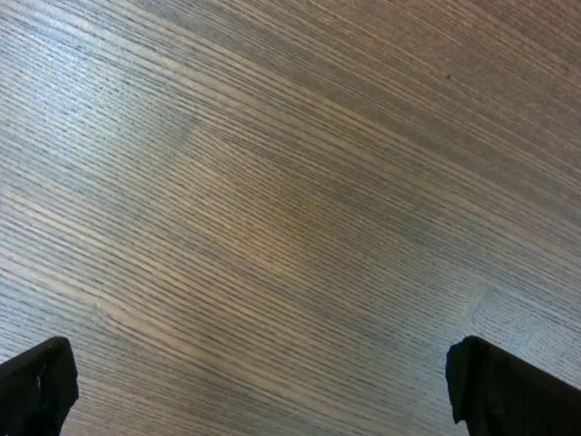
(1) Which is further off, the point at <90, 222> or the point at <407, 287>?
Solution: The point at <407, 287>
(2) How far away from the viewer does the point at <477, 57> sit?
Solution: 187 millimetres
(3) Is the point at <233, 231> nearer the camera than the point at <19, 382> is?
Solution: No
